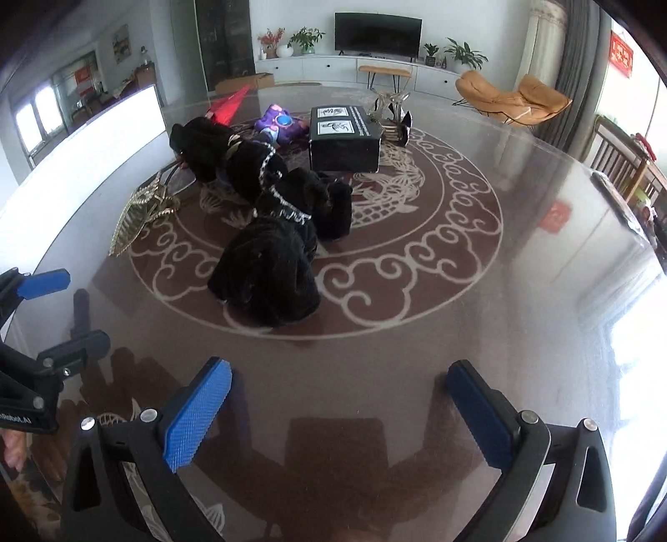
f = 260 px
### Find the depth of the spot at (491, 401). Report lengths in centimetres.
About 7.2cm.

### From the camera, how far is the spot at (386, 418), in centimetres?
It's about 10.1cm away.

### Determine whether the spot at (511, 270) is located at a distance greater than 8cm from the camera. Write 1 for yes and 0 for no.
1

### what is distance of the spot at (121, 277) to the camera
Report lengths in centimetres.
Depth: 14.3cm.

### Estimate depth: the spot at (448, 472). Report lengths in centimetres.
Depth: 8.4cm.

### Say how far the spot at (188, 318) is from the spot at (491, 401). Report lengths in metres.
~0.151m

